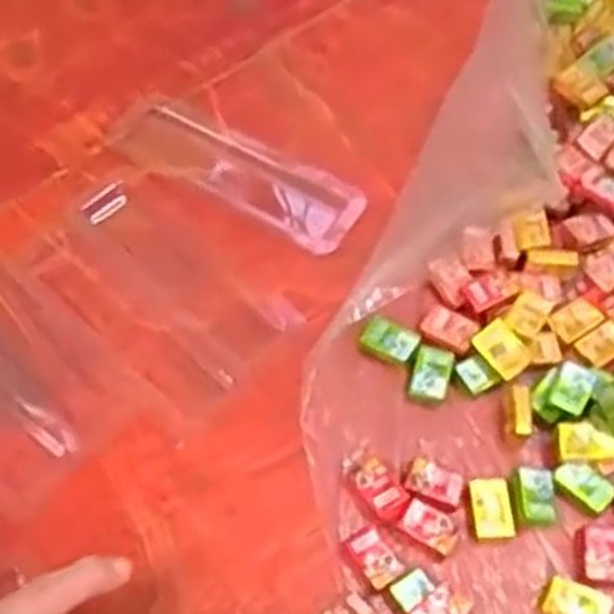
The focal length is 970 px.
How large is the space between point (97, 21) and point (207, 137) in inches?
4.68

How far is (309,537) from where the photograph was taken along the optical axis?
415 mm

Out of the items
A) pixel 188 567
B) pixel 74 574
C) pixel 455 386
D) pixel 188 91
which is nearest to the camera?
pixel 74 574

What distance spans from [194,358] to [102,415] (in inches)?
2.10

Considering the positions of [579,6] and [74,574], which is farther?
[579,6]

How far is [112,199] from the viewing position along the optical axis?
504 millimetres

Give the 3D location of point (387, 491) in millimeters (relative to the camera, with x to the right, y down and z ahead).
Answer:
(35, 81, 423)

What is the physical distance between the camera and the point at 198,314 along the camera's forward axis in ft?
1.57

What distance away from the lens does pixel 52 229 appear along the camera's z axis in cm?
49.1

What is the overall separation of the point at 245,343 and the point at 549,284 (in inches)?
6.04

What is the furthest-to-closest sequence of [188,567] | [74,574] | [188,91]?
[188,91]
[188,567]
[74,574]

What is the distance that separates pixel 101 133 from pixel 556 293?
0.833 ft

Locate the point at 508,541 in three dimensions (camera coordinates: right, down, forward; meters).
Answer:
(0.088, 0.103, 0.424)

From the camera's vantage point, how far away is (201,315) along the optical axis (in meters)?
0.48

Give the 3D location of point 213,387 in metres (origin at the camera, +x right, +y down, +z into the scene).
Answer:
(-0.045, 0.039, 0.457)

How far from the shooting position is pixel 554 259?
0.49 m

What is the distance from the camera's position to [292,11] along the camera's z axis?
0.58m

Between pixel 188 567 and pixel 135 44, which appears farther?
pixel 135 44

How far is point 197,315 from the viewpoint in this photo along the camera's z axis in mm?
479

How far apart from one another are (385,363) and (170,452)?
110mm

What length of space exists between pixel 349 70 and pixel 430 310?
0.18 m

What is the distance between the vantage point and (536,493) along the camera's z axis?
42.5 cm

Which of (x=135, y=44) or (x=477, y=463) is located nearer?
(x=477, y=463)
